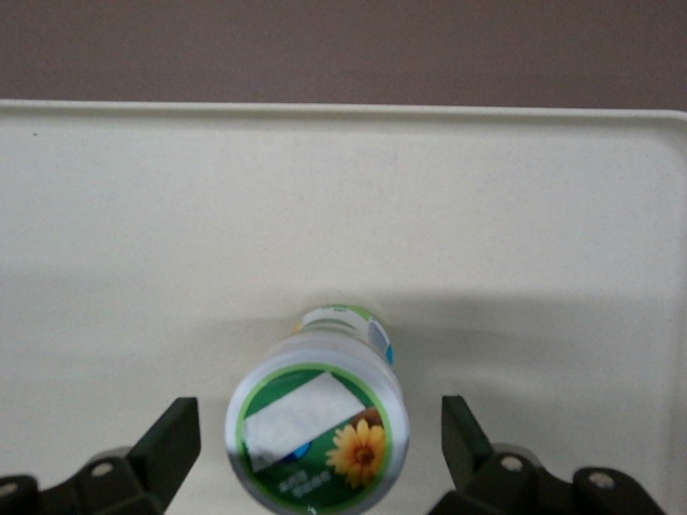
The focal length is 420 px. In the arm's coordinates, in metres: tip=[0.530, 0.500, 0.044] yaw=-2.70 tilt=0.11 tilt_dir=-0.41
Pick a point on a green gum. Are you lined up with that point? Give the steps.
Green gum: at (319, 428)
Going straight down, the gripper lands at: (322, 400)
Offset right in the picture ~ 0.004 m
Offset up in the picture ~ 0.007 m, after correcting for the viewing angle (in raw pixels, the point is below the landing spot)
Picture right, in the arm's axes = (cos(yaw), sin(yaw)) = (cos(-2.70), sin(-2.70)) = (-0.904, -0.427)
Picture up, in the arm's axes = (-sin(yaw), cos(yaw)) = (0.427, -0.904)
Move = offset right * picture right + offset up * picture up = 0.004 * (-0.904, -0.427) + 0.007 * (0.427, -0.904) = (-0.001, -0.008) m
New position = tip + move = (0.530, 0.500) + (-0.001, -0.008) = (0.529, 0.492) m
Length of the move = sqrt((-0.001)**2 + (-0.008)**2) = 0.008 m
Lined up (within 0.02 m)? 0.008 < 0.02, so yes
